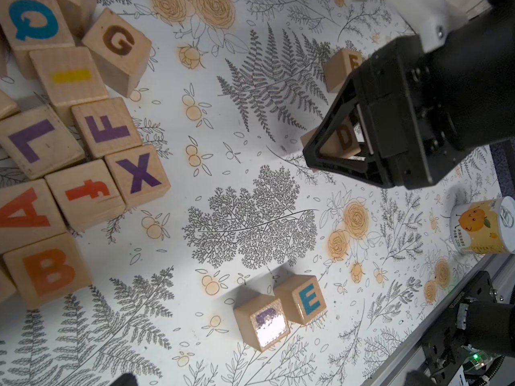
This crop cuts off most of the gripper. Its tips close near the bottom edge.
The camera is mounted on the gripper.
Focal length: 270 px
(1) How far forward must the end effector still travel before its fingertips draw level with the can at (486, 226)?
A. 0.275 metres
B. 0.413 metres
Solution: A
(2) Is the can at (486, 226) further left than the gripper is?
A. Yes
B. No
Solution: B
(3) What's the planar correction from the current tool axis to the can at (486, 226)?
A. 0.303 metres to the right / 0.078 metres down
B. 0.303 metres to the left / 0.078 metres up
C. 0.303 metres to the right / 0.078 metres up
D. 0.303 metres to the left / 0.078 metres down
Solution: A
